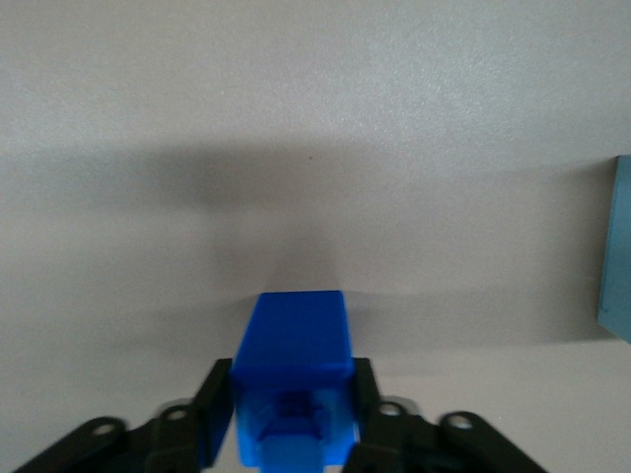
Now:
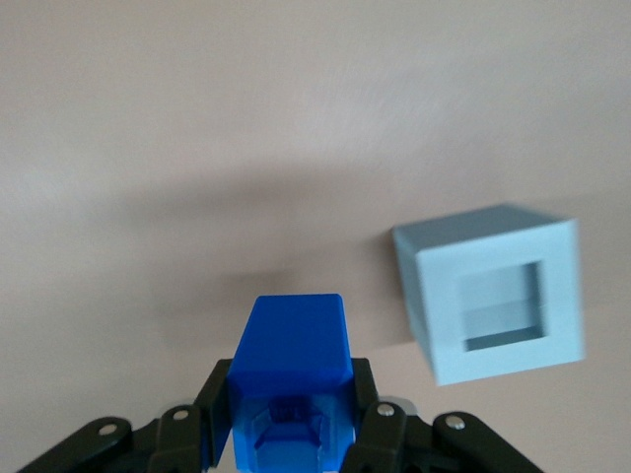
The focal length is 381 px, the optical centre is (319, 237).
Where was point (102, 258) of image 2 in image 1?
[136, 146]
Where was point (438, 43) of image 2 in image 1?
out of view
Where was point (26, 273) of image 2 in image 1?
[4, 154]
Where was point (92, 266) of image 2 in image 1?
[118, 157]
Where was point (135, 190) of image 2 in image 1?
[213, 34]
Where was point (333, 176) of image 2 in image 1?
[547, 61]
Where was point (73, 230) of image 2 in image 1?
[95, 89]
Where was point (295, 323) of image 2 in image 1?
moved
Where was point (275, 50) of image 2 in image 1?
out of view
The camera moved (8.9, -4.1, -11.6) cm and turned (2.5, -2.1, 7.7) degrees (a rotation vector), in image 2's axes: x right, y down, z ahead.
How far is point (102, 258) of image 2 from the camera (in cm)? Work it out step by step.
Same point in image 1: (136, 146)
Lens distortion: small
Without the rotation = (136, 146) rotated by (-2.5, 2.1, -7.7) degrees = (145, 188)
Disparity in y = 188 - 258 = -70 px
Pixels from centre = 188 - 237 = -49 px
Depth = (focal length * move down - pixels from centre * move ahead) / disparity = (381 * (-4.1) - (-49) * (-11.6)) / (-70) = (-1562.1 - 568.4) / (-70) = -2130.5 / (-70) = 30.4 cm
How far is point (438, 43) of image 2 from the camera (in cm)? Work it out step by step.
Same point in image 1: out of view, so can't triangulate
Estimated depth: about 26.8 cm
